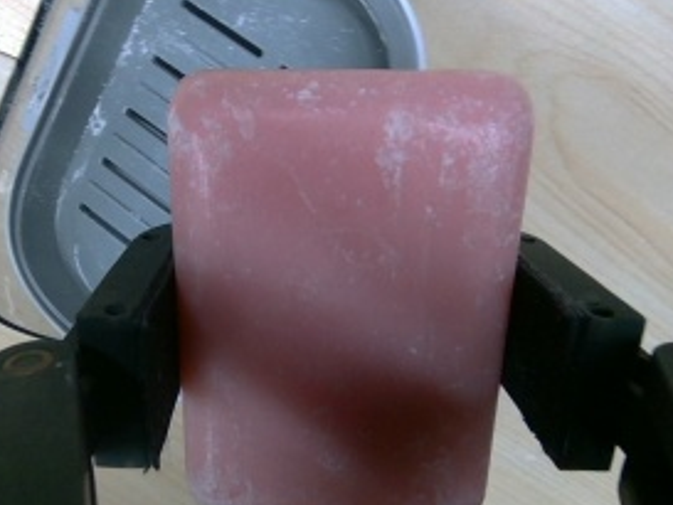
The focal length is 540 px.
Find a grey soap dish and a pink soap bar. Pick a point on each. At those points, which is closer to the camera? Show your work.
Grey soap dish: pixel (171, 3), depth ≈ 14.2 cm
Pink soap bar: pixel (351, 171), depth ≈ 7.0 cm
Comparison: 7.0 < 14.2
Closer to the camera: pink soap bar
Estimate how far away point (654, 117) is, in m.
0.165
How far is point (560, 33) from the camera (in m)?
0.158
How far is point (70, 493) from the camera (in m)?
0.049
